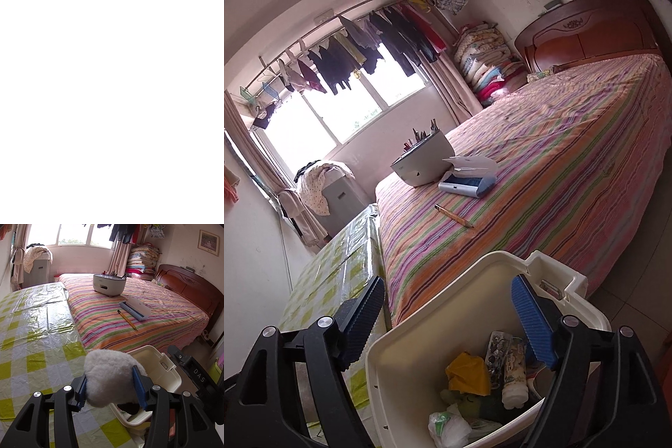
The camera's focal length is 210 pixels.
Question: Is the gap between the camera and the yellow wrapper at (x=468, y=374) smaller than 0.54 m?
Answer: Yes

Question: Distance of the surface at (x=351, y=153) from the lens (meters)? Tell me briefly.
Answer: About 2.37 m from the camera.

Question: Work out how far the white tube at (x=513, y=376) is from the camera's viewpoint. (in meters) Tell me briefly.
Answer: 0.20 m, roughly.

